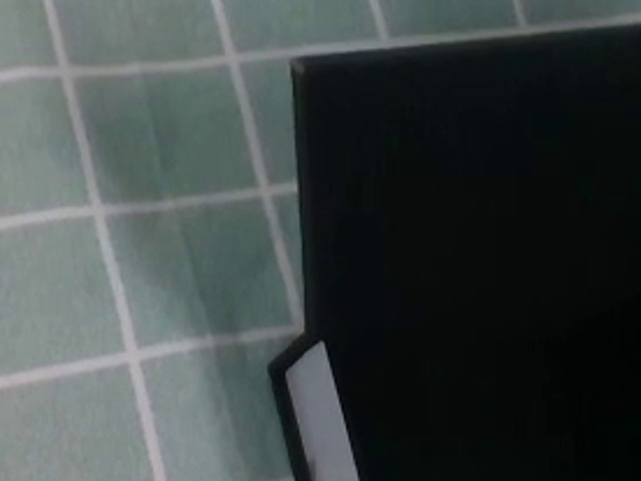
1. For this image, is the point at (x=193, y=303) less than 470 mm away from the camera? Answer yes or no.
yes
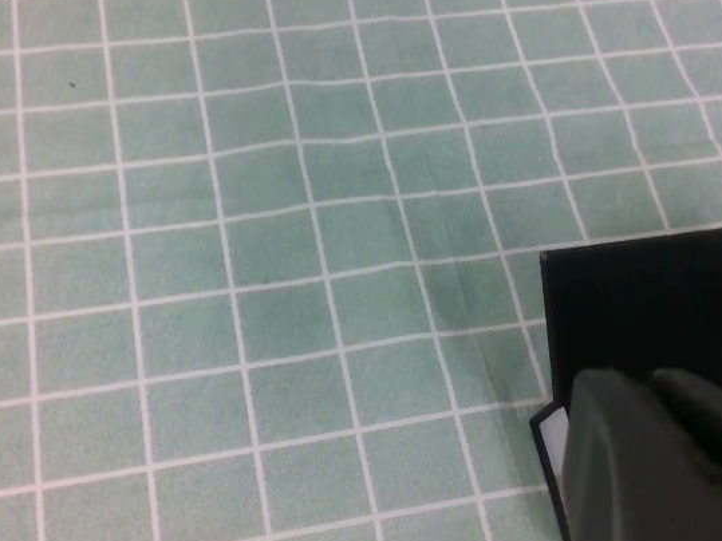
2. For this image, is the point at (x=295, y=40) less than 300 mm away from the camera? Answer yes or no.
no
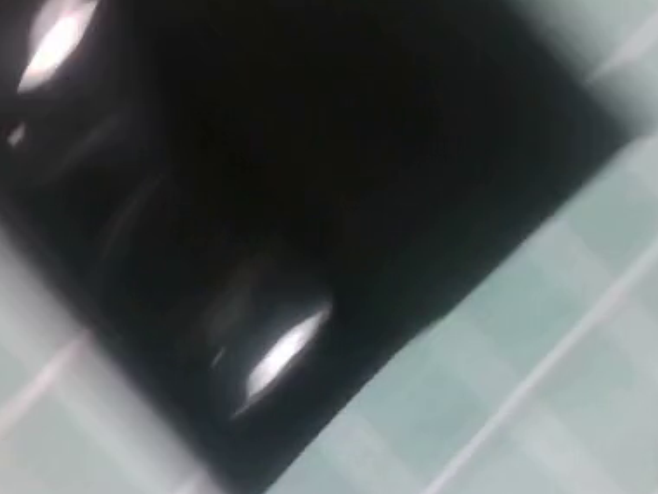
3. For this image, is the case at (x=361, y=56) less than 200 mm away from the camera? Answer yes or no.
no
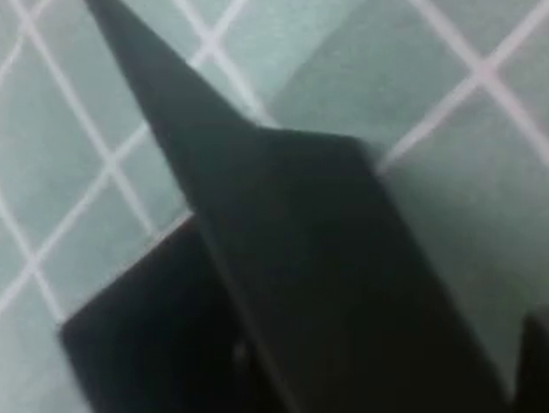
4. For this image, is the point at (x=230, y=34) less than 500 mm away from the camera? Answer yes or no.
yes
